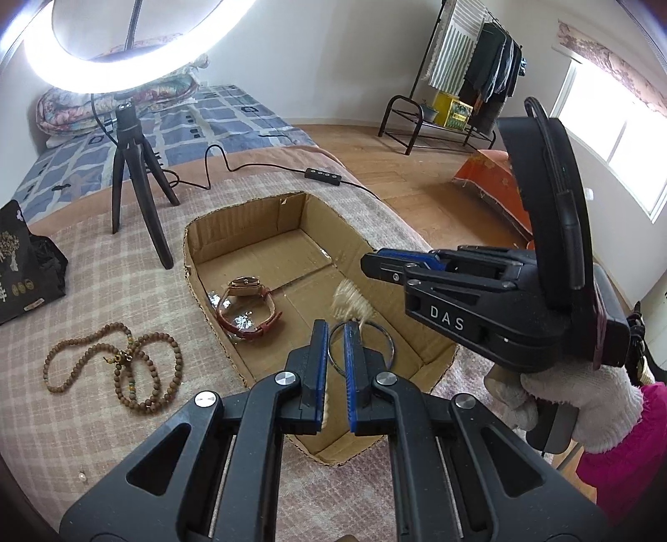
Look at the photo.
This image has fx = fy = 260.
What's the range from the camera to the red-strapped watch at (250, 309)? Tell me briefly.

That's 25.4 centimeters.

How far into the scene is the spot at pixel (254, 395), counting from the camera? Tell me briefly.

Estimated at 7.0 centimeters.

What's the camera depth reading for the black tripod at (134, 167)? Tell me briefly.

Depth: 20.8 centimeters.

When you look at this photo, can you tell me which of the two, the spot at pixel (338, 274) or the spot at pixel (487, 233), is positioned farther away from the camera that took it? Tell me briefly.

The spot at pixel (487, 233), I'd say.

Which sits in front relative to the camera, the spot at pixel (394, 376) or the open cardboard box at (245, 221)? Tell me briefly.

The spot at pixel (394, 376) is nearer the lens.

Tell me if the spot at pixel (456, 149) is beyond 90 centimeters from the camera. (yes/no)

yes

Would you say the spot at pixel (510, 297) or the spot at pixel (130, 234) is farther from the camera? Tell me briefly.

The spot at pixel (130, 234) is the farther one.

